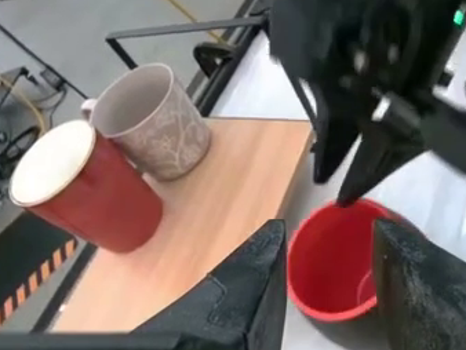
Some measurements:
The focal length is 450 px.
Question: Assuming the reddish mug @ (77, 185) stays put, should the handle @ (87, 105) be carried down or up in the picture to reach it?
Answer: down

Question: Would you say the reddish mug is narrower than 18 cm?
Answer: Yes

